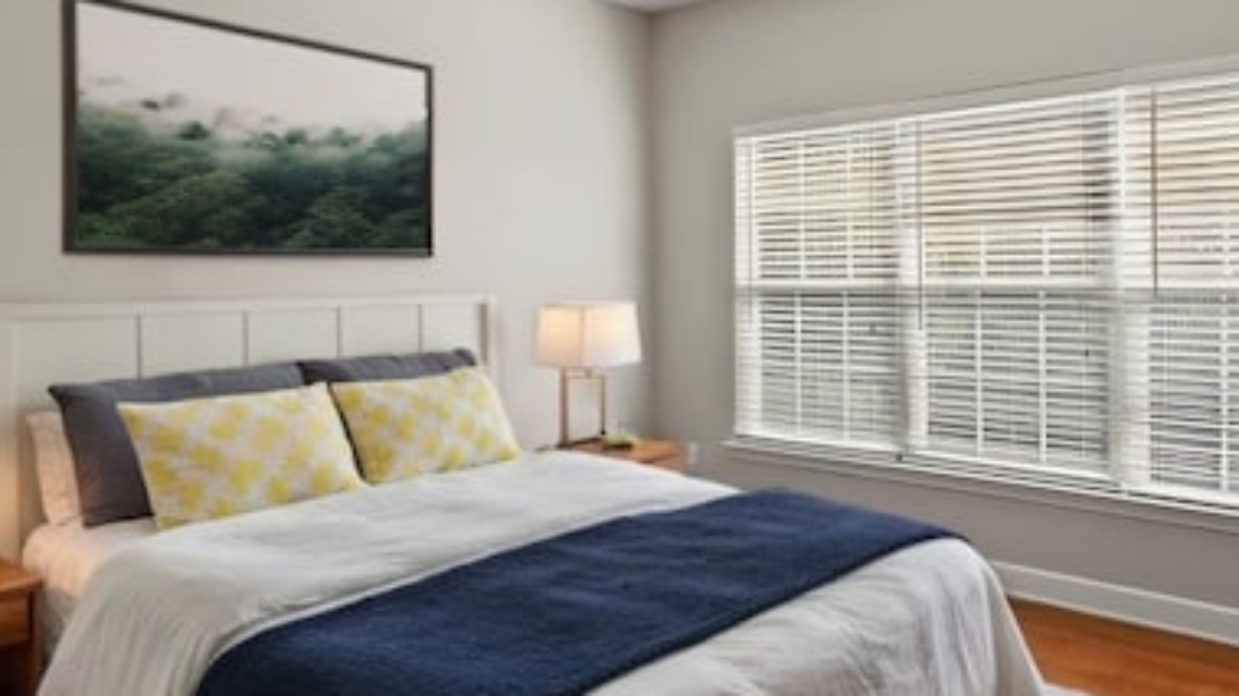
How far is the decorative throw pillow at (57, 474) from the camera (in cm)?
283.5
